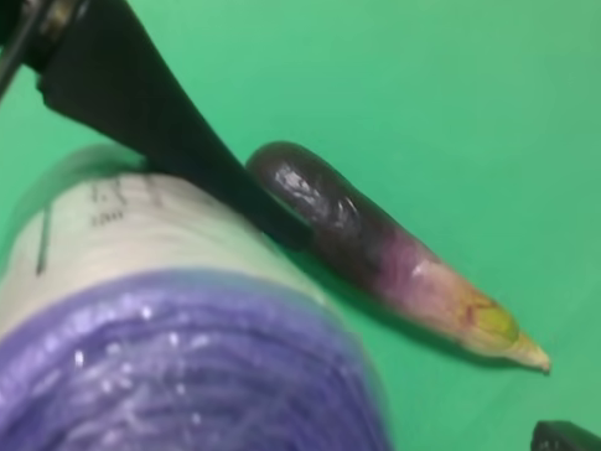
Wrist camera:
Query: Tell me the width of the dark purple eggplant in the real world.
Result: around 3.4cm
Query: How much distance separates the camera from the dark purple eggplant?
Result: around 35.7cm
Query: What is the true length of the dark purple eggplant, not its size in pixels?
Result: around 15.9cm
